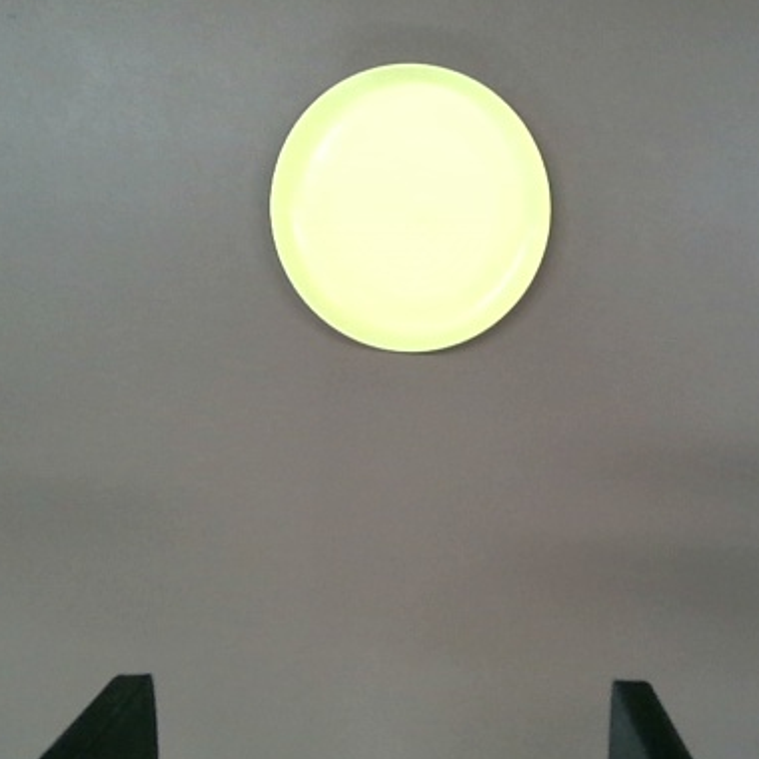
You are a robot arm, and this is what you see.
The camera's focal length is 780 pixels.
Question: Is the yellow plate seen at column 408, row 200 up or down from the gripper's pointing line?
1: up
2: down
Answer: 1: up

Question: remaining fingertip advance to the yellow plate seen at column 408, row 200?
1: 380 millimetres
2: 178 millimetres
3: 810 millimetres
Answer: 1: 380 millimetres

